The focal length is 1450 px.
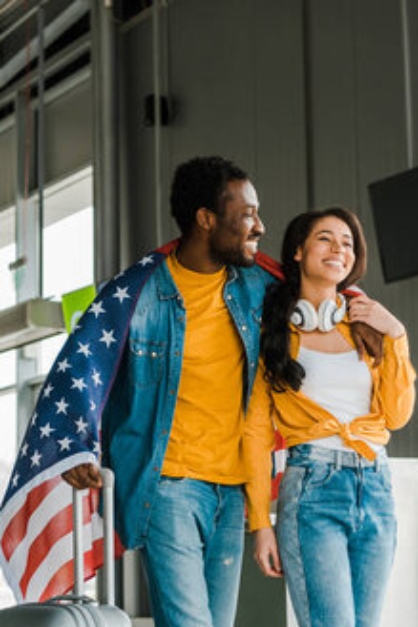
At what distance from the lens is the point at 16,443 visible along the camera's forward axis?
12.8 meters

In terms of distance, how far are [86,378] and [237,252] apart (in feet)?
1.45

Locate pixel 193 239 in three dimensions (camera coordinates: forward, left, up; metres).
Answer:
(3.33, 0.04, 0.17)

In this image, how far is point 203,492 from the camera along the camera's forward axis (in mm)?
3148

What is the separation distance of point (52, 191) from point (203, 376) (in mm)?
9139

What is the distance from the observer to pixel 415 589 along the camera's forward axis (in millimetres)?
5680

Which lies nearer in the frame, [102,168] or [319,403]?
[319,403]

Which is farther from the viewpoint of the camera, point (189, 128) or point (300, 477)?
point (189, 128)

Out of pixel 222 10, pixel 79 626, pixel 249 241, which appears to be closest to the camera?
pixel 79 626

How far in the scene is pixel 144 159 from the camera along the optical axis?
1068 centimetres

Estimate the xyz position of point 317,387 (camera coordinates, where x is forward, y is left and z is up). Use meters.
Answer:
(3.19, -0.24, -0.16)

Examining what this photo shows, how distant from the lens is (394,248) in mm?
7183

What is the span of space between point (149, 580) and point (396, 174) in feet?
15.0

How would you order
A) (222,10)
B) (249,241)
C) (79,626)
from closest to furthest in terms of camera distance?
(79,626)
(249,241)
(222,10)

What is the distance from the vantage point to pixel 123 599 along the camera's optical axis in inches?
410

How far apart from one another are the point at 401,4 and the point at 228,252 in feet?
16.0

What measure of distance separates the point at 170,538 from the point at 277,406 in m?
0.39

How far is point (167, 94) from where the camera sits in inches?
410

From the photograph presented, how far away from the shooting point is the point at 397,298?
782 centimetres

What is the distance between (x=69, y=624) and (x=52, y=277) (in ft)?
31.7

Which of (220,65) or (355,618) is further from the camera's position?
(220,65)

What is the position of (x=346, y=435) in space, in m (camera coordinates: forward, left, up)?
(3.13, -0.30, -0.27)

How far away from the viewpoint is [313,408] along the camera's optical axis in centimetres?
317
